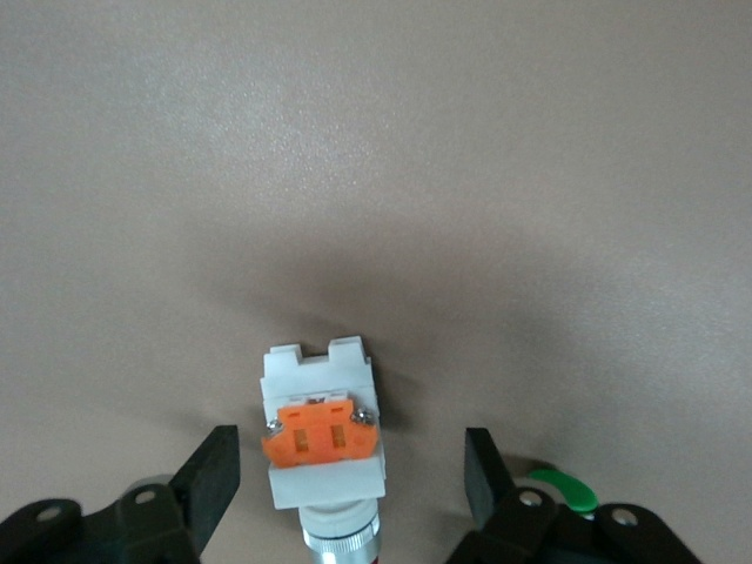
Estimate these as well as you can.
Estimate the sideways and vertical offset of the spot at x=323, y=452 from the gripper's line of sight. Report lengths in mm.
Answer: 8 mm to the left and 10 mm up, then it's aligned.
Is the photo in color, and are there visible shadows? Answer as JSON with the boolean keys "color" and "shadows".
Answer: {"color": true, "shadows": true}
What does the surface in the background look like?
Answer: plain, greyish-beige and slightly shiny
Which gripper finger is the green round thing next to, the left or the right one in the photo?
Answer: the right one
